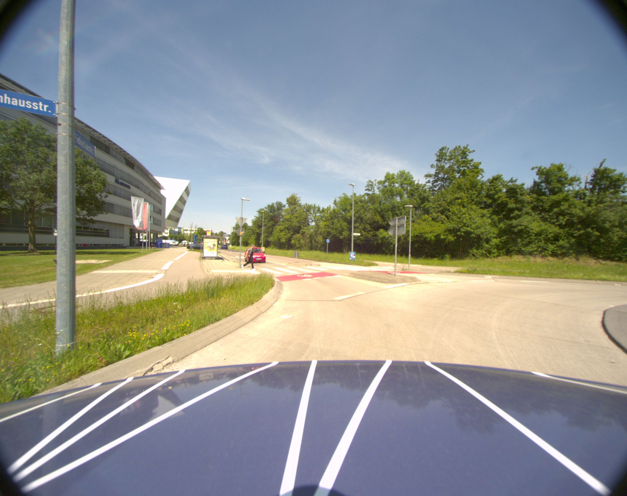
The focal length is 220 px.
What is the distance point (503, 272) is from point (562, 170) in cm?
1759

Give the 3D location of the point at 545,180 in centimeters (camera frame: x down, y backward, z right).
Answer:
(-732, -2294, 2400)

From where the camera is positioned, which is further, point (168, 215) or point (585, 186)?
point (168, 215)

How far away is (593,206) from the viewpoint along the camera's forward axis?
766 inches

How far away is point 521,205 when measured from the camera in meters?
22.2

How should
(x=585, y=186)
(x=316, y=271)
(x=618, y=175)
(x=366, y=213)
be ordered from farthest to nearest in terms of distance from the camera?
1. (x=366, y=213)
2. (x=585, y=186)
3. (x=618, y=175)
4. (x=316, y=271)

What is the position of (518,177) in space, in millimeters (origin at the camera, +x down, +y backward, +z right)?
(-7256, -21964, 20316)

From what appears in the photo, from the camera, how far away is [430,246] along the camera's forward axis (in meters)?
26.8

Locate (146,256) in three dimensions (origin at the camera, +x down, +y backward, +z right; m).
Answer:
(0.64, -22.67, -17.34)

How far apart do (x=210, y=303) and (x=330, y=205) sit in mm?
47173

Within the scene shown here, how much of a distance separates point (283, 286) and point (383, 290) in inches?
167

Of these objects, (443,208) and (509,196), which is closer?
(509,196)

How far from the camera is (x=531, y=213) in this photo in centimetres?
2318

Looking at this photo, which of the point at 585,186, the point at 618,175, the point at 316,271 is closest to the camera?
the point at 316,271

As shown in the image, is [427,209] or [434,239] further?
[427,209]

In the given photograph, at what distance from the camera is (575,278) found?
488 inches

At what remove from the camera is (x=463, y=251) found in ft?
81.6

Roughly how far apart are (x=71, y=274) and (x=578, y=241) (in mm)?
36955

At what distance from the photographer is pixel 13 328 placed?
11.7ft

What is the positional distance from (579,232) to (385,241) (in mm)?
17851

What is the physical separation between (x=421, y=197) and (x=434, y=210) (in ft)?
11.7

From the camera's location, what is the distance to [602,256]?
788 inches

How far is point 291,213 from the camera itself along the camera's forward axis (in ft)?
211
